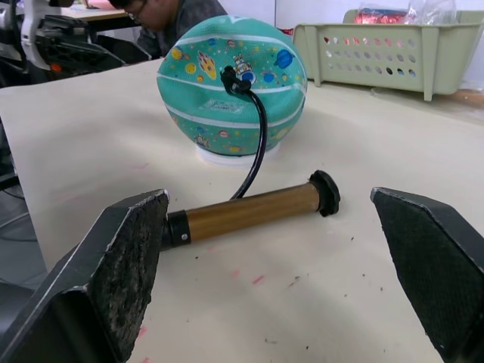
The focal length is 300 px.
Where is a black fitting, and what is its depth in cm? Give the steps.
Location: (328, 190)
Opposite edges: (319, 170), (332, 214)
Size in the image = sqrt((332 - 319)^2 + (214 - 170)^2) = 46 px
Physical size: about 4.4 cm
Distance from the camera = focal length * physical size / size in the image = 300 * 4.4 / 46 = 28.7 cm
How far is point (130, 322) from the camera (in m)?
0.070
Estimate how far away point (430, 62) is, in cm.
46.2
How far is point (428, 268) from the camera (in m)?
0.073
